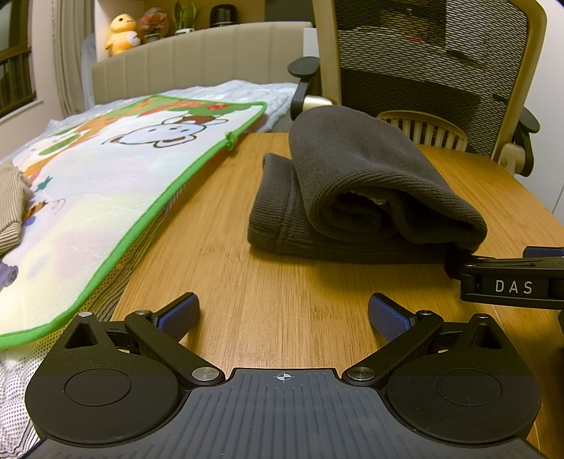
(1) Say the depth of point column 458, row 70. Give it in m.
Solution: 0.341m
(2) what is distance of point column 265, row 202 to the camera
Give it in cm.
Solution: 17.5cm
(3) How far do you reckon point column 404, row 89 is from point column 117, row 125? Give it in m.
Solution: 0.689m
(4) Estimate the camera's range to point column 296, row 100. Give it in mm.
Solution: 513mm
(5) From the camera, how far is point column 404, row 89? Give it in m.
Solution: 0.418m
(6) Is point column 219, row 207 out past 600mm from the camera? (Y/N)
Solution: N
